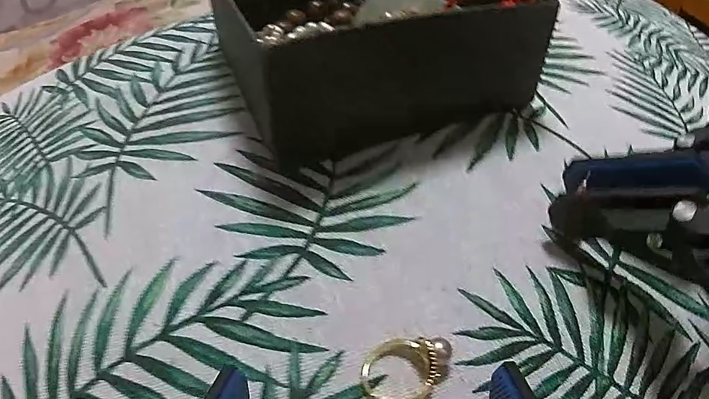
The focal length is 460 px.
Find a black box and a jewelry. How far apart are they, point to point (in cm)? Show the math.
Black box: at (343, 90), depth ≈ 15.6 cm
Jewelry: at (428, 355), depth ≈ 13.1 cm
Difference in the image plane ≈ 9.1 cm
Depth difference = 15.6 − 13.1 = 2.5 cm
Distance = √(difference in the image plane² + depth difference²) = √(9.1² + 2.5²) = 9.4 cm
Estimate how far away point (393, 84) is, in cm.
16.3
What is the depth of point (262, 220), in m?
0.163
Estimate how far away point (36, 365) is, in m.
0.126
